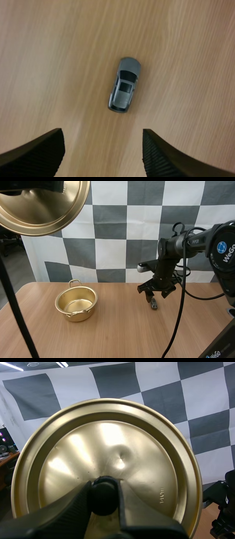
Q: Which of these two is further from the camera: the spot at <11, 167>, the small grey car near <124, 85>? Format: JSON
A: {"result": "small grey car near <124, 85>"}
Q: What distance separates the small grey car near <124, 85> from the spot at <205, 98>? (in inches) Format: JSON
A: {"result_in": 4.7}
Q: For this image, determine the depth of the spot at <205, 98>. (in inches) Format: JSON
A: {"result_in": 8.1}
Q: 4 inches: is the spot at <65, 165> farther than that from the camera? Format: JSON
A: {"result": true}
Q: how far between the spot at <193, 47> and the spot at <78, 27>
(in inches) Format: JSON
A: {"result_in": 5.9}
